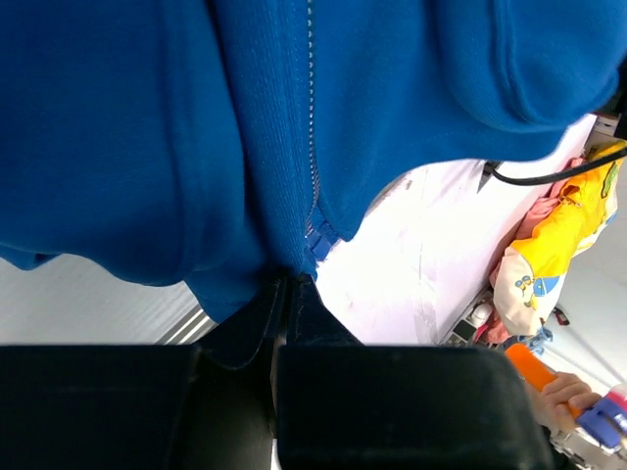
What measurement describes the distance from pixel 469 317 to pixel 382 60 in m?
0.688

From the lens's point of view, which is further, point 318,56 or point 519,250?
point 519,250

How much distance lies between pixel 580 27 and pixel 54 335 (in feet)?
0.693

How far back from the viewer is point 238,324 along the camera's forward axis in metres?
0.092

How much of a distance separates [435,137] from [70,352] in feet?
0.500

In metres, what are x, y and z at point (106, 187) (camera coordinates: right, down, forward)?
(-0.052, -0.013, 0.099)

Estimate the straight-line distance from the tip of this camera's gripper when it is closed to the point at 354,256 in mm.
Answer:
126

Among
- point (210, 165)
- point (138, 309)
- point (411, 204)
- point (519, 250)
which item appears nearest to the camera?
point (210, 165)

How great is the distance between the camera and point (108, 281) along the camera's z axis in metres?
0.143

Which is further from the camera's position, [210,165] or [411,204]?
[411,204]

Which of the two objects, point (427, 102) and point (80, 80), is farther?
point (427, 102)

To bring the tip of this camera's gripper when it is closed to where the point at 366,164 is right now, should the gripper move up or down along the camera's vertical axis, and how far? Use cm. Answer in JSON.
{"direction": "up", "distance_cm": 4.6}

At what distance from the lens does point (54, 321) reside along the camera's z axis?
0.136 m

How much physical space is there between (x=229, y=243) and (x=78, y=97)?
5.7 centimetres

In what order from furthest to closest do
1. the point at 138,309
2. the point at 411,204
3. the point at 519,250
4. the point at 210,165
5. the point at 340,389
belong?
the point at 519,250, the point at 411,204, the point at 138,309, the point at 210,165, the point at 340,389

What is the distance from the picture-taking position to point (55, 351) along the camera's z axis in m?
0.034

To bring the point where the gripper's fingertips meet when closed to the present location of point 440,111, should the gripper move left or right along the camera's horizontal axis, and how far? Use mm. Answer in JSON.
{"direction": "right", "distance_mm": 56}

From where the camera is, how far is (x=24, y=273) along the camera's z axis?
12.0 cm

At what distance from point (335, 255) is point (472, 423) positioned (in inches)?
8.68

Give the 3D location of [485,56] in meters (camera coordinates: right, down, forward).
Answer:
(0.057, -0.058, 0.120)

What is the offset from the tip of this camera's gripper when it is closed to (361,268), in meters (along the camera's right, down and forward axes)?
(0.047, 0.006, 0.140)

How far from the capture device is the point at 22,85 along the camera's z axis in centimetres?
8.5

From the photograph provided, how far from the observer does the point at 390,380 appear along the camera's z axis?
32mm

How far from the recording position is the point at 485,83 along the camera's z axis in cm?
12.5

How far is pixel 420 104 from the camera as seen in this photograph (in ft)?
0.469

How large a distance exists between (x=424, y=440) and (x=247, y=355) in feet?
0.151

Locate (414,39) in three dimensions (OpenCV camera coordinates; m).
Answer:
(0.036, -0.066, 0.126)
